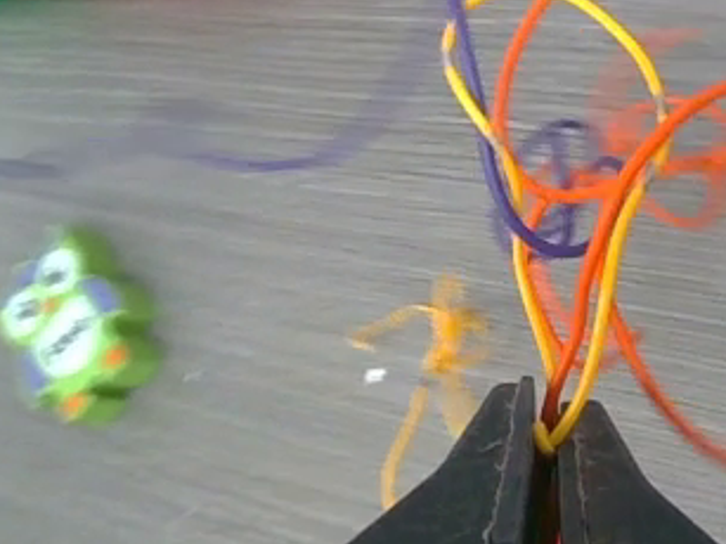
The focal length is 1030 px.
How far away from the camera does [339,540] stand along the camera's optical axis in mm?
353

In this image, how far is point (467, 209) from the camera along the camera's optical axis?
0.346 m

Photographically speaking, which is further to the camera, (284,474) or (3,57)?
(3,57)

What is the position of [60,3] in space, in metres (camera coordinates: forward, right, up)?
(0.479, -0.127, 0.116)

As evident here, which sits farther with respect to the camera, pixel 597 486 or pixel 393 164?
pixel 393 164

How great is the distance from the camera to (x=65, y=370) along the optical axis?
0.412m

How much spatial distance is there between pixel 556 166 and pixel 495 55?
4.8 cm

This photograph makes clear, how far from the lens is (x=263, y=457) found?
377 mm

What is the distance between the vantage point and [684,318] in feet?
0.973

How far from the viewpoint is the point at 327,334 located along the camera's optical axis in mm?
370

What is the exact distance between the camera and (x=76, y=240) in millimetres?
427

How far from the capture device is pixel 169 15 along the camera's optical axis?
1.444 ft

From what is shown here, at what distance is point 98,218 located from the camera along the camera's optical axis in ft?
1.454

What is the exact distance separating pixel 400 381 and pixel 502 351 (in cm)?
3.9

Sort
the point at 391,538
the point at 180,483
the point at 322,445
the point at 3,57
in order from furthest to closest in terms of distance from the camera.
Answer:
the point at 3,57 > the point at 180,483 > the point at 322,445 > the point at 391,538

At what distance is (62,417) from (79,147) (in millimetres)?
111

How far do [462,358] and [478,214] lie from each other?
1.91 inches

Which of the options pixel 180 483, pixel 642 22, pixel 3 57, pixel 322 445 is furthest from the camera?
pixel 3 57

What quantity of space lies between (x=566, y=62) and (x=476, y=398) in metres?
0.115

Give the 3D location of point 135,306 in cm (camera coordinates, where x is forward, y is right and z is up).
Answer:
(41.3, -8.3, -1.3)

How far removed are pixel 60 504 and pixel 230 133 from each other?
161mm

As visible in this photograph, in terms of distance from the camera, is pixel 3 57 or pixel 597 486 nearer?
pixel 597 486

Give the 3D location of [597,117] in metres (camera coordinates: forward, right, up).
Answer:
(0.324, 0.076, 0.050)
